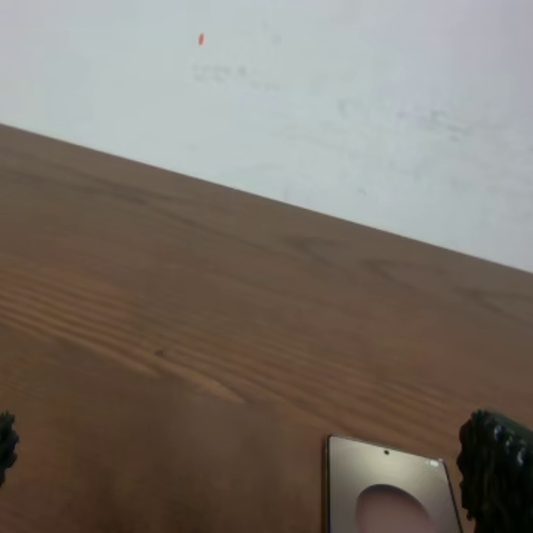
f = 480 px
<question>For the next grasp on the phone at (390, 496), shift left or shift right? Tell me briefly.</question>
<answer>Should be right.</answer>
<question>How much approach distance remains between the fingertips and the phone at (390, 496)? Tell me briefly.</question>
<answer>0.121 metres.</answer>
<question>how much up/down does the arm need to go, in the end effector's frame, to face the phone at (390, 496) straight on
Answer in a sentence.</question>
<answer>The phone at (390, 496) is 0.171 metres down.</answer>
